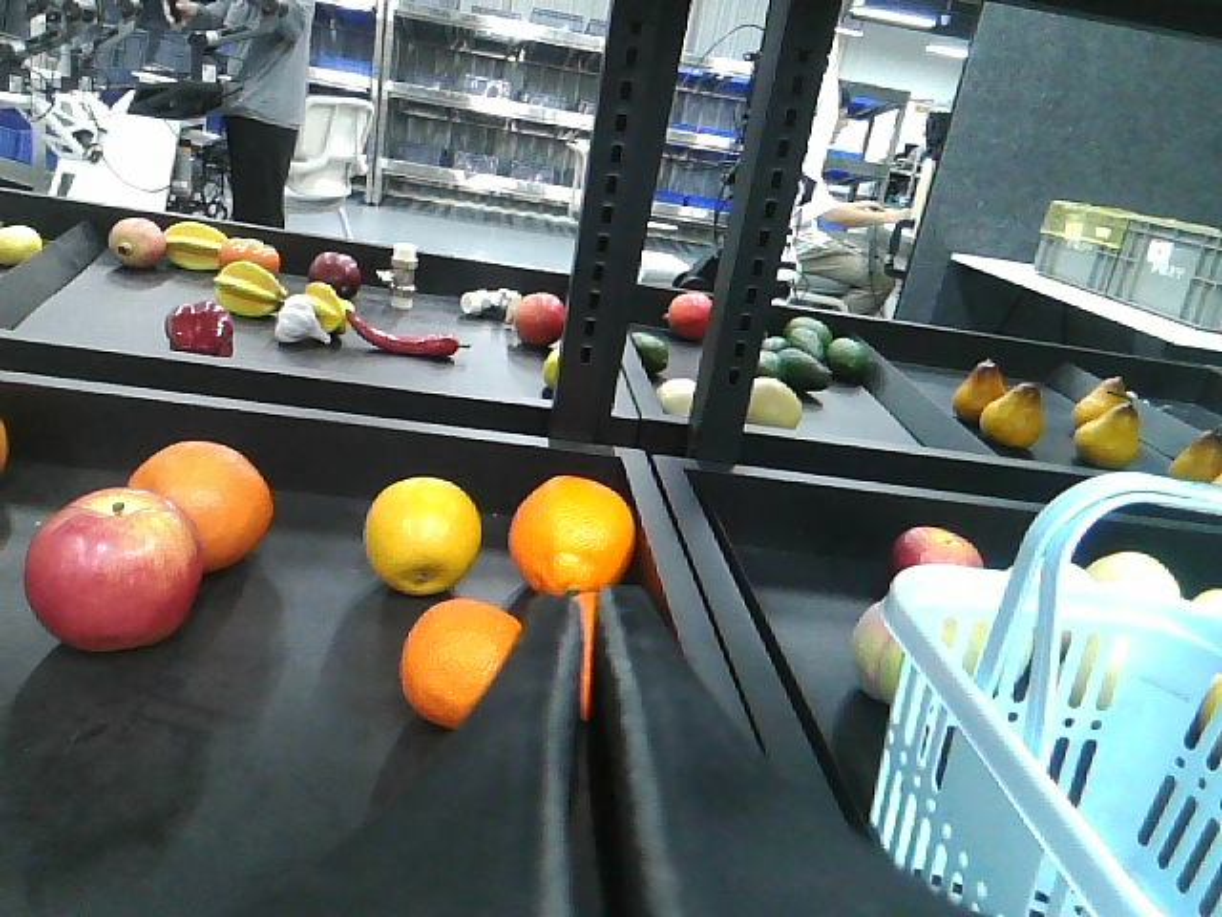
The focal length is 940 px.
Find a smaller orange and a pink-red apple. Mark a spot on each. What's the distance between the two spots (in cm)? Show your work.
Smaller orange: at (459, 660), depth ≈ 52.3 cm
Pink-red apple: at (111, 568), depth ≈ 53.1 cm
Offset in the image plane ≈ 20.1 cm
Depth offset = 53.1 - 52.3 = 0.8 cm
Total distance = sqrt(offset in the image plane^2 + depth offset^2) = sqrt(20.1^2 + 0.8^2) = 20.1 cm
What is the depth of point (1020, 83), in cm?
301.6
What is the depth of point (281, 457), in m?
0.804
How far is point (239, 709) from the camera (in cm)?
53.7
